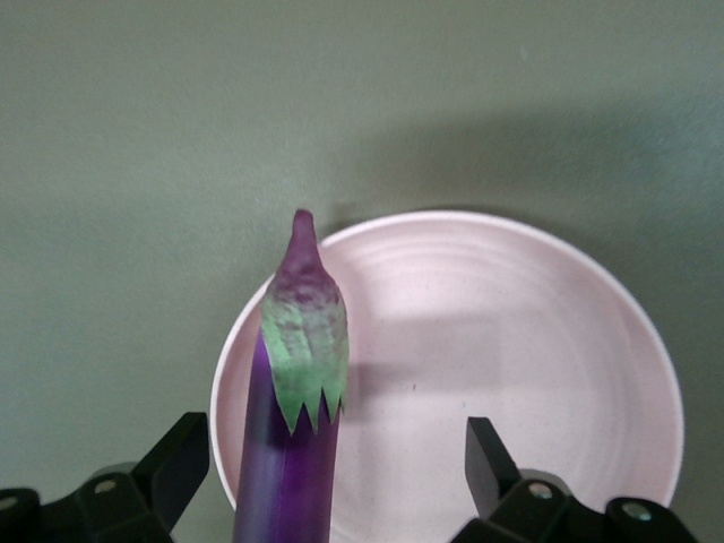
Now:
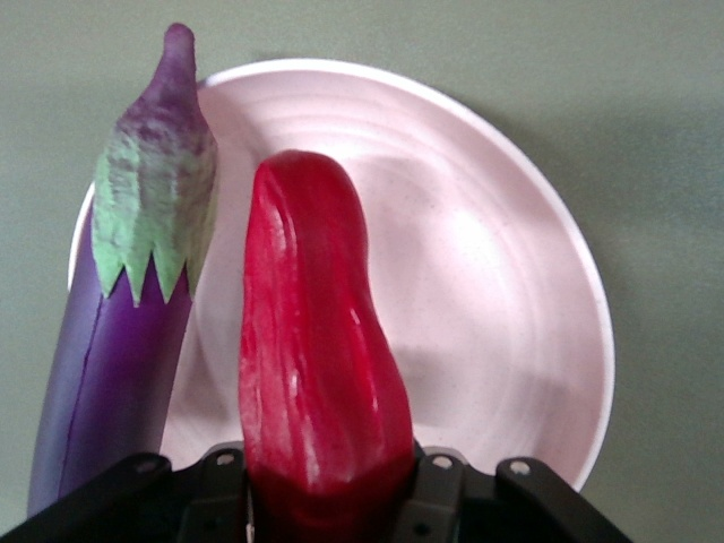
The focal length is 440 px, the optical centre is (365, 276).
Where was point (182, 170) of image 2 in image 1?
[331, 318]
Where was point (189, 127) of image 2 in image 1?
[326, 284]
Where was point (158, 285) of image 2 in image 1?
[328, 412]
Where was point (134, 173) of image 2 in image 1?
[300, 331]
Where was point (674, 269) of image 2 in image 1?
[685, 298]
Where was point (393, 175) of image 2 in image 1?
[465, 277]
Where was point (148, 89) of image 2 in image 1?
[287, 261]
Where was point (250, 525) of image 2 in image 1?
out of view
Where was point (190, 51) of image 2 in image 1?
[311, 227]
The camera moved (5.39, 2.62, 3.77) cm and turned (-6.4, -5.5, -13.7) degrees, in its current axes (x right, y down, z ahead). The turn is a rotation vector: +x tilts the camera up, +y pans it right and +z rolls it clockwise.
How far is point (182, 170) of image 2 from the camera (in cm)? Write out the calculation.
In image 1: (331, 318)
Lens distortion: small
Without the rotation = (331, 318) rotated by (6.4, 5.5, 13.7) degrees = (370, 265)
Parallax in x = 370 - 182 = 188 px
Pixels from centre = 370 - 365 = 5 px
Depth = (focal length × move right - pixels from centre × move ahead) / parallax = (440 × 5.39 - 5 × 3.77) / 188 = (2371.6 - 18.85) / 188 = 2352.75 / 188 = 12.5 cm
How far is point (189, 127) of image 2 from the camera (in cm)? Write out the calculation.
In image 1: (326, 284)
Lens distortion: small
Without the rotation = (326, 284) rotated by (6.4, 5.5, 13.7) degrees = (373, 231)
Parallax in x = 373 - 189 = 184 px
Pixels from centre = 373 - 365 = 8 px
Depth = (focal length × move right - pixels from centre × move ahead) / parallax = (440 × 5.39 - 8 × 3.77) / 184 = (2371.6 - 30.16) / 184 = 2341.44 / 184 = 12.7 cm
